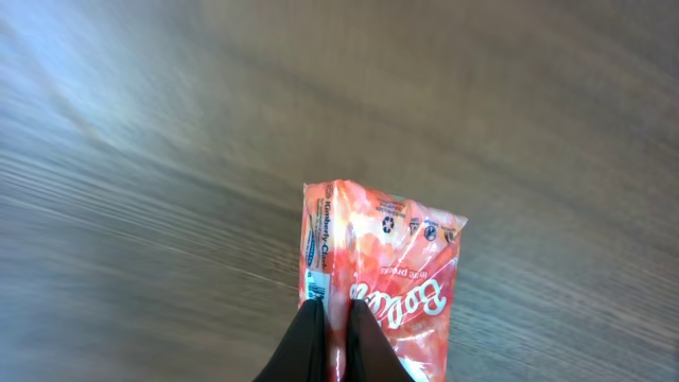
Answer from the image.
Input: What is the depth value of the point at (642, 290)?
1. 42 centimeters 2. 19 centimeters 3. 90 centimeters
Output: 2
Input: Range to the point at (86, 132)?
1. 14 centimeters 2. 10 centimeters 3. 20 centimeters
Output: 1
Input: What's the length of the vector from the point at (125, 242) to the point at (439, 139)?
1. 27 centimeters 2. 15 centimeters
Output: 2
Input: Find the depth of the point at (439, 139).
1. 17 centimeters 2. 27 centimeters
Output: 1
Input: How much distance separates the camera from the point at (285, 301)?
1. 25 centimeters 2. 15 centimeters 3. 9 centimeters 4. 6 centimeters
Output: 2
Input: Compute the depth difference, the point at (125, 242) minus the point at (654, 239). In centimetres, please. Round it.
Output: -6 centimeters
